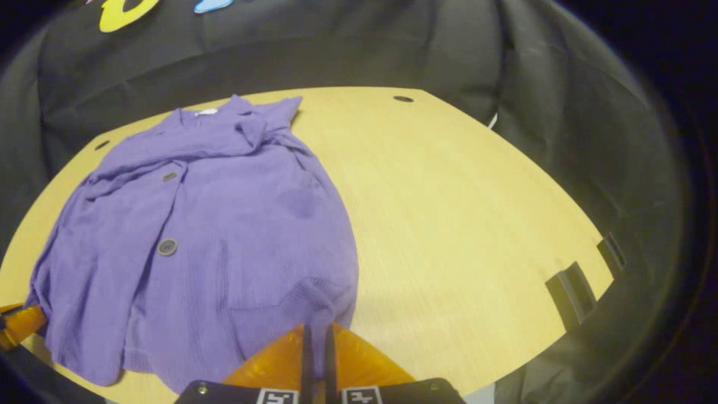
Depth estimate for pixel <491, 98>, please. About 66.0cm
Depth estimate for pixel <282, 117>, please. About 36.2cm
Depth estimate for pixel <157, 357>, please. About 9.1cm
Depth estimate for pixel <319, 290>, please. About 16.0cm
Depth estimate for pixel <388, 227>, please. About 23.2cm
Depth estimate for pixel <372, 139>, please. About 37.1cm
